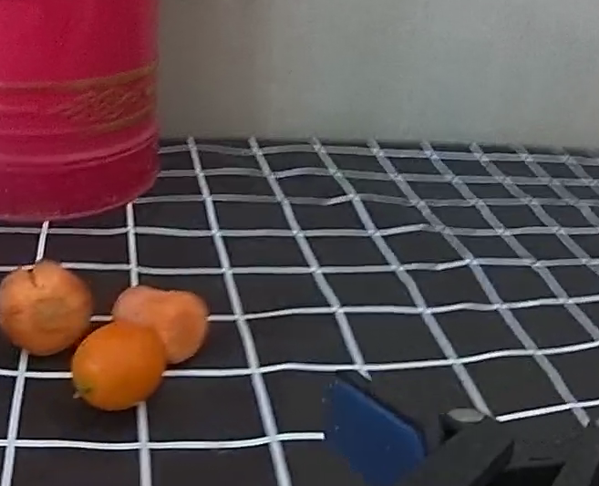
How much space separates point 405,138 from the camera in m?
0.548

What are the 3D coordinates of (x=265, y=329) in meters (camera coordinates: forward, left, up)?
(0.293, 0.014, -0.037)

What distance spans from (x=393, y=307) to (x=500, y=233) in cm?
12.4

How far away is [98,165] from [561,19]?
0.420m

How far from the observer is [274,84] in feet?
1.625

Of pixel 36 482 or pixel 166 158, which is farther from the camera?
pixel 166 158

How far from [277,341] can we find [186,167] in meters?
0.181

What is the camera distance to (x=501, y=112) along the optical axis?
563mm

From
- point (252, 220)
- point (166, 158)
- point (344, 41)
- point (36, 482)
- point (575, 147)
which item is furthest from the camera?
point (575, 147)

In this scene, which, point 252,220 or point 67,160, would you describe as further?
point 252,220

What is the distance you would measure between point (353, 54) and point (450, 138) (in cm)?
11.7

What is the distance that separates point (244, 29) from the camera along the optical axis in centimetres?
47.1

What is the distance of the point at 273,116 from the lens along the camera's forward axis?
1.658 feet

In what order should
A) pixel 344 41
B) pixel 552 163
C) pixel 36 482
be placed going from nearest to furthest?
1. pixel 36 482
2. pixel 344 41
3. pixel 552 163

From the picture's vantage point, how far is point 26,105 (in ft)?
1.039

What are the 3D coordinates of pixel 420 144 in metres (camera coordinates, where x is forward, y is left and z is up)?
(0.530, -0.098, 0.076)

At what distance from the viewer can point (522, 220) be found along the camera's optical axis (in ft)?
1.418

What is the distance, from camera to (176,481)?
0.210 meters

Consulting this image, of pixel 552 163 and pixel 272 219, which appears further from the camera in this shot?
pixel 552 163

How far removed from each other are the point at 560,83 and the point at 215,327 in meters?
0.430

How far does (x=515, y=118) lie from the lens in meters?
0.570

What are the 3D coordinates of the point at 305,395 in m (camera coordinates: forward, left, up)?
(0.259, -0.004, -0.058)

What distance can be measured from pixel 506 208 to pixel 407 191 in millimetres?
71
